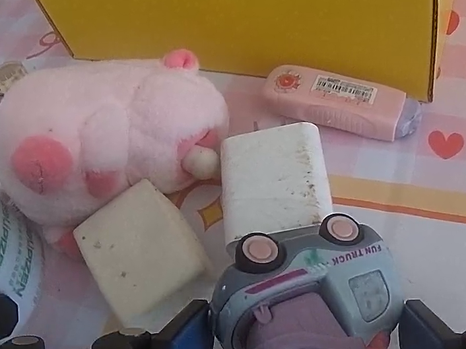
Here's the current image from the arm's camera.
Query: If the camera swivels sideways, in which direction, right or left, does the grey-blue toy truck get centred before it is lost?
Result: right
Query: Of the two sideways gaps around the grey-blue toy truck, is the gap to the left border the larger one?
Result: yes
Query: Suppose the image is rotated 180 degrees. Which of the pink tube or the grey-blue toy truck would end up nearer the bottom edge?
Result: the pink tube
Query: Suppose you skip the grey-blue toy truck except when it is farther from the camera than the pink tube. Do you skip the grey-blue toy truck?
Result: yes
